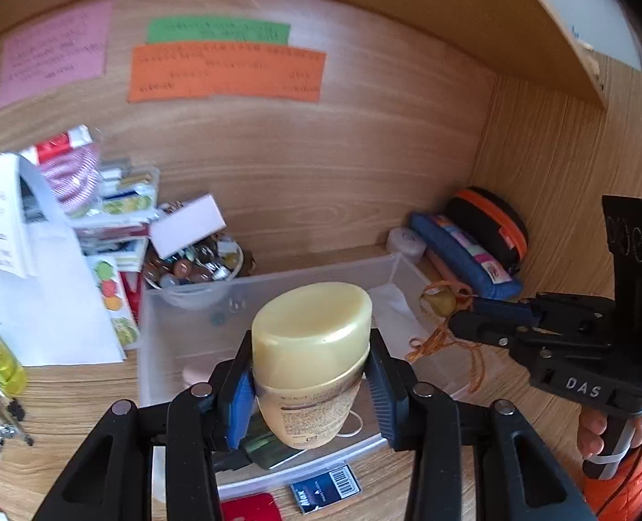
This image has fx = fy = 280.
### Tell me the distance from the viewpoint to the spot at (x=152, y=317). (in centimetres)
19.4 centimetres.

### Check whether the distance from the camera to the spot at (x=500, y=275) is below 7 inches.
No.

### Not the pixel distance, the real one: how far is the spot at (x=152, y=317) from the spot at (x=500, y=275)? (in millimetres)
424 millimetres.

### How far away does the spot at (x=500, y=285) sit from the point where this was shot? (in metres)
0.331 metres.

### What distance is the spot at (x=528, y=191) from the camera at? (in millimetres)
349 millimetres.

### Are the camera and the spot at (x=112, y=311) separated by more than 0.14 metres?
Yes.

